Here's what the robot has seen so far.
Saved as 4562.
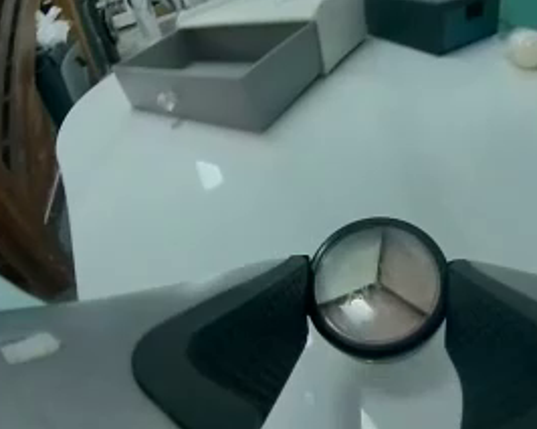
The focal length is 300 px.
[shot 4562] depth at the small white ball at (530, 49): 0.200 m
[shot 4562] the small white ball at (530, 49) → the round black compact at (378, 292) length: 0.307 m
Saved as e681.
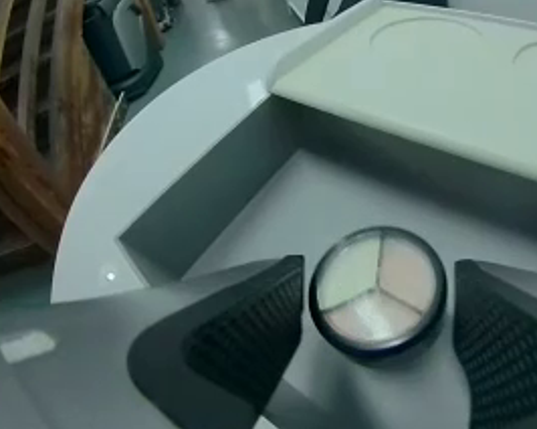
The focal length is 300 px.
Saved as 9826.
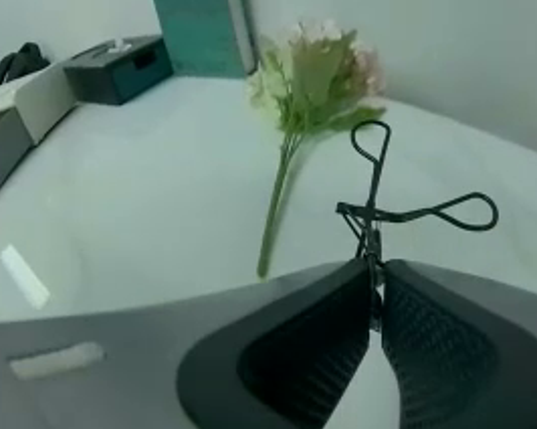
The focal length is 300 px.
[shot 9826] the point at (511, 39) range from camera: 0.224 m
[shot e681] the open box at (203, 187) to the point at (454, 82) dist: 0.150 m
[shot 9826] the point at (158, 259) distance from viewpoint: 0.245 m
